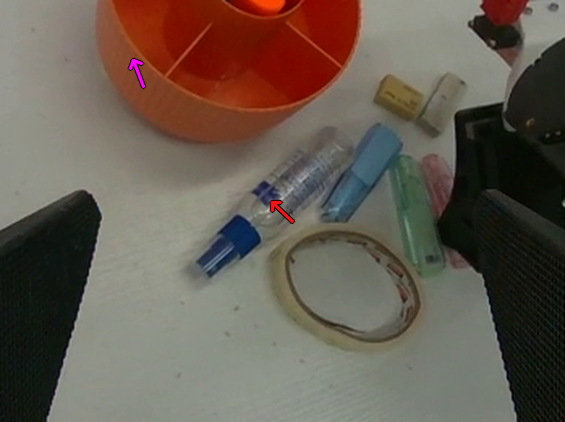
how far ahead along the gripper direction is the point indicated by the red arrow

15.0 centimetres.

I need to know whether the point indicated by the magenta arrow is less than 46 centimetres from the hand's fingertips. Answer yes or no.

Yes.

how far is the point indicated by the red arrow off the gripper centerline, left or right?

Left: 1.6 centimetres.

